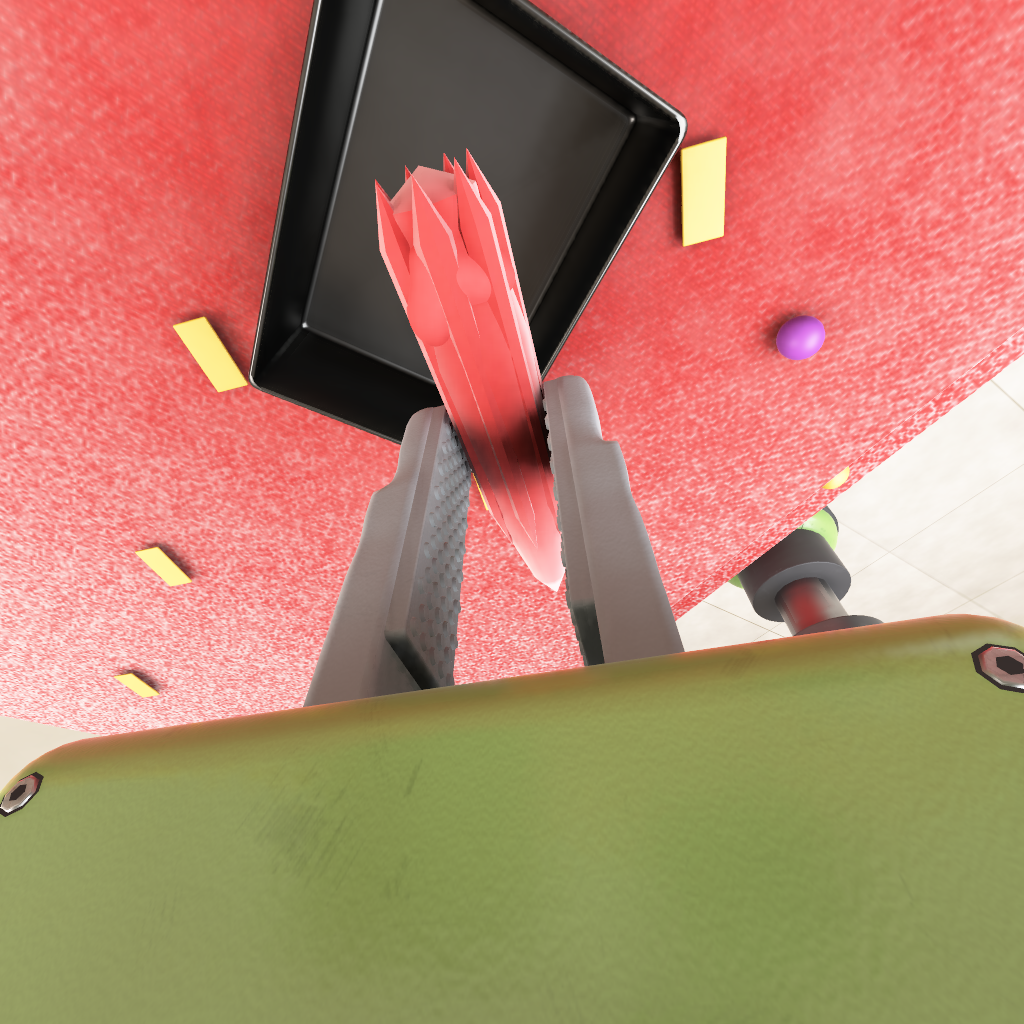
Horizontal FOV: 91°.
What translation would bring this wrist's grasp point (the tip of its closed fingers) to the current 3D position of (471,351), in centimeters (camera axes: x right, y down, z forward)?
(-0.6, -0.1, -4.1)

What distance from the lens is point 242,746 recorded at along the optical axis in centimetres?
5.1

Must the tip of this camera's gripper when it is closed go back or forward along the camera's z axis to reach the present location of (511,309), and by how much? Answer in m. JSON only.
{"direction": "back", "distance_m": 0.042}

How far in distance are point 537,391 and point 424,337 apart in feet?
0.100

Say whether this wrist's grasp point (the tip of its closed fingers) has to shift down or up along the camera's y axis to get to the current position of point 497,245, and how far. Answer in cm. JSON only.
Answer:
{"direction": "up", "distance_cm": 1.9}

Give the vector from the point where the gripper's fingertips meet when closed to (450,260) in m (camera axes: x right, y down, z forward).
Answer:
(-0.009, -0.014, -0.052)

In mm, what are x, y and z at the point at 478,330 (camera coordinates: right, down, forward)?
(-7, -37, 101)

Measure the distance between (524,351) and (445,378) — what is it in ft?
0.060

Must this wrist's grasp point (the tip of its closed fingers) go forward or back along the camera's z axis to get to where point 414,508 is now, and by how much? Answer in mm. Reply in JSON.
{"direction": "back", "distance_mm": 46}

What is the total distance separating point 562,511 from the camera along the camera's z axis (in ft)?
0.280

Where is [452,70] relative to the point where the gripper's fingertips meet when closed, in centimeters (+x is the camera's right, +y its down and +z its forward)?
(-2.5, -17.0, 8.4)

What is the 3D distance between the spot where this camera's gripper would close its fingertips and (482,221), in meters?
0.057

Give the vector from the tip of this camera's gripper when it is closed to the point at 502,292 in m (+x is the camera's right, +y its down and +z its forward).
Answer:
(0.000, -0.012, -0.044)

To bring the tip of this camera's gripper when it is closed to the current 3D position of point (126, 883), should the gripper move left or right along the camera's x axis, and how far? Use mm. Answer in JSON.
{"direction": "left", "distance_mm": 32}

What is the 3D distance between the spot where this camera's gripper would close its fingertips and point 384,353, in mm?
199

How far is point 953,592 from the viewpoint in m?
1.628

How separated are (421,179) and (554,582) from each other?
115 mm

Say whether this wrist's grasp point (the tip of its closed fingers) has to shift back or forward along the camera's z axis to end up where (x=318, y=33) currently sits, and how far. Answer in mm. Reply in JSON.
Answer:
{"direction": "forward", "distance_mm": 22}

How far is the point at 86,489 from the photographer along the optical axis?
0.383 m

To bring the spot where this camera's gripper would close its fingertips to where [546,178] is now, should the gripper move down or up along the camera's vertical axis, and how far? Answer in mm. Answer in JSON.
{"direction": "up", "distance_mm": 139}
